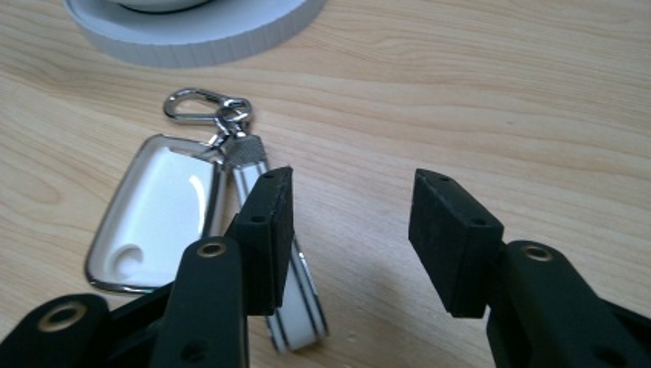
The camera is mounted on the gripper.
What is the depth value of the little silver clip at x=191, y=103?
Answer: It's 6.8 in away.
So is the spot at x=335, y=34 further from the camera than 20 in, would you say? Yes or no?
Answer: No.
Next: the spot at x=551, y=17 or the spot at x=312, y=164, which is closer to the camera?
Answer: Going with the spot at x=312, y=164.
